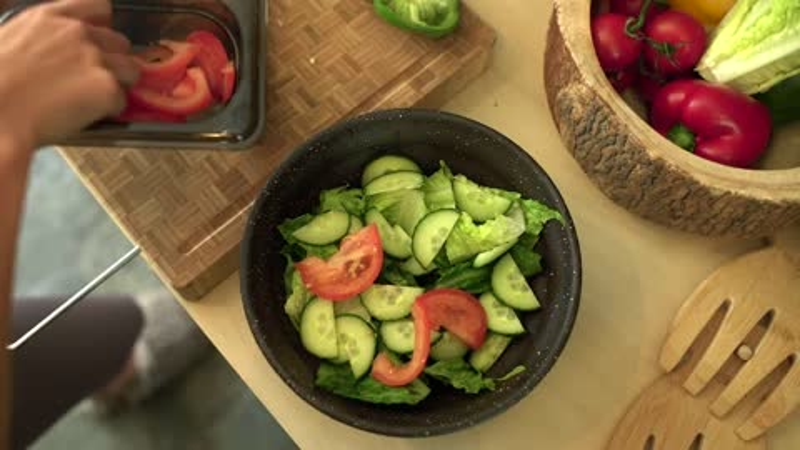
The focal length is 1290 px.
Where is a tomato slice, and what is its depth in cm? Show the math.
Pixel: (345, 267)
Endpoints: (309, 289), (382, 245)
Size in the image = sqrt((382 - 309)^2 + (289 - 245)^2) = 85 px
True size ≈ 6.3 cm
Distance = focal length * true size / size in the image = 1290 * 6.3 / 85 = 95.6 cm
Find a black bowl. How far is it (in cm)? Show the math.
Pixel: (425, 150)
Endpoints: (269, 184), (562, 344)
Size in the image = sqrt((562 - 269)^2 + (344 - 184)^2) = 334 px
True size ≈ 24.6 cm
Distance = focal length * true size / size in the image = 1290 * 24.6 / 334 = 95.0 cm
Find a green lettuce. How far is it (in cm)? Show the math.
Pixel: (369, 387)
Endpoints: (317, 377), (424, 399)
Size in the image = sqrt((424 - 317)^2 + (399 - 377)^2) = 109 px
True size ≈ 7.9 cm
Distance = focal length * true size / size in the image = 1290 * 7.9 / 109 = 93.5 cm
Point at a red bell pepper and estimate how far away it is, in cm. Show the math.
Pixel: (712, 122)
Endpoints: (654, 100), (769, 140)
Size in the image = sqrt((769 - 654)^2 + (140 - 100)^2) = 122 px
True size ≈ 9.2 cm
Distance = focal length * true size / size in the image = 1290 * 9.2 / 122 = 97.3 cm
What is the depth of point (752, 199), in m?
0.92
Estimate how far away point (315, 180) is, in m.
0.98
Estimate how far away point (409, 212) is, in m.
0.99
